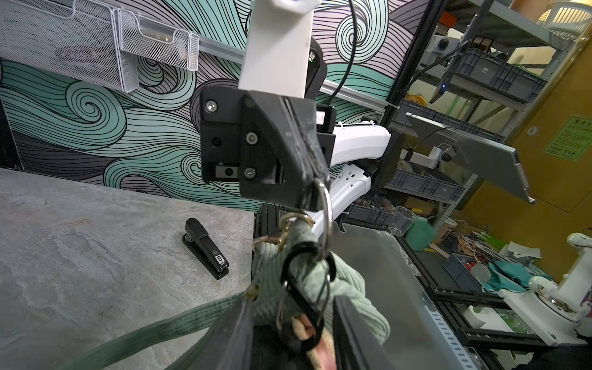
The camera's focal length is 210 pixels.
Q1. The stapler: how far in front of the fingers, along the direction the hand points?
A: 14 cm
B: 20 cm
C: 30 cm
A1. C: 30 cm

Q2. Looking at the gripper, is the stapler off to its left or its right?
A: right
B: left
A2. B: left

